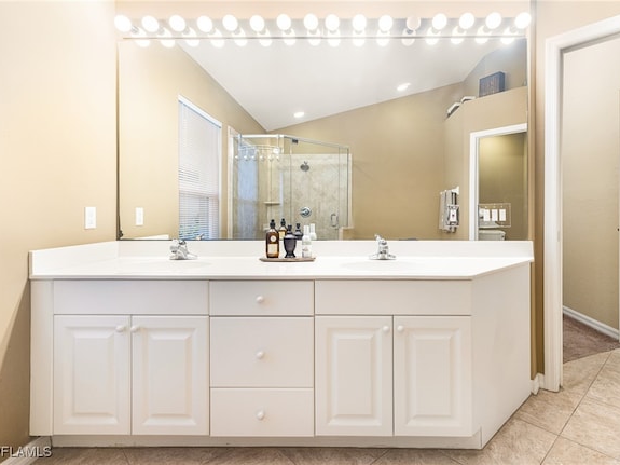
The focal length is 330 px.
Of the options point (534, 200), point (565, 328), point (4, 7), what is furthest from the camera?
point (565, 328)

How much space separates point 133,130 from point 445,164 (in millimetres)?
1828

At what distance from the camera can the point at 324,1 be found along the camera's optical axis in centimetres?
189

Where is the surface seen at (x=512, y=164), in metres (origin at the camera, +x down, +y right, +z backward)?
(-0.39, 1.17, -1.85)

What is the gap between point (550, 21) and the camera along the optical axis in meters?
1.78

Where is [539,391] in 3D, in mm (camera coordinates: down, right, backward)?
(919, 1335, -1866)

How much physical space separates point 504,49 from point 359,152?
1002mm

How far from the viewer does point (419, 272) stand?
138 cm

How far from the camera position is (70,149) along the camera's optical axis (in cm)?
161

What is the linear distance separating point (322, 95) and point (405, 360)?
1500mm

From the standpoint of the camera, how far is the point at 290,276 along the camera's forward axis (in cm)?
135

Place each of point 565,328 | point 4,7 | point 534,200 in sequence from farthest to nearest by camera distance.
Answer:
point 565,328 > point 534,200 > point 4,7

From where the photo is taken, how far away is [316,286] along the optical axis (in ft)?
4.46

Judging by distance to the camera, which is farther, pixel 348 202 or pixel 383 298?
pixel 348 202

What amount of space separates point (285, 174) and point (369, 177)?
0.49 meters

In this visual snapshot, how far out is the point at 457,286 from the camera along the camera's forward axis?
4.34 ft

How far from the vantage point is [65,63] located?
157cm

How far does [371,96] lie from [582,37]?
1.13 metres

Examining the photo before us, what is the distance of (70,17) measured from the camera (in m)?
1.60

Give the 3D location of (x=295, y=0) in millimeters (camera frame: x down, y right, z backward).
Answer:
(-1327, -77, -1892)

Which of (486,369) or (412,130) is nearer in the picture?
(486,369)

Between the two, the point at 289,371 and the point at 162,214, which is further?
the point at 162,214

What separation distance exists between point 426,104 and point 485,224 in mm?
782
